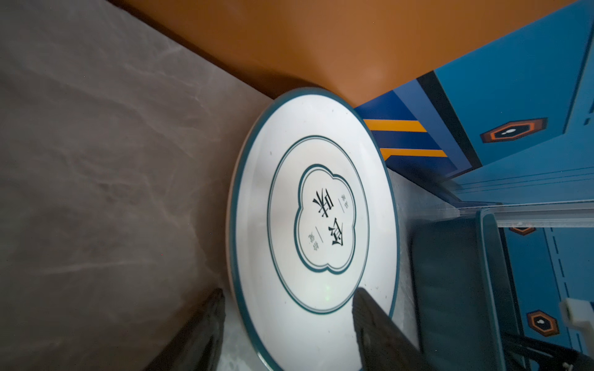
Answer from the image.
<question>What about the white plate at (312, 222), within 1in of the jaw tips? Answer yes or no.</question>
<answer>No.</answer>
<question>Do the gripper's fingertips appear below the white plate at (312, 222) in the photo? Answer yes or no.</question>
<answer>Yes.</answer>
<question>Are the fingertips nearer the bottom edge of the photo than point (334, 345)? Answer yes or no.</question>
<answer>No.</answer>
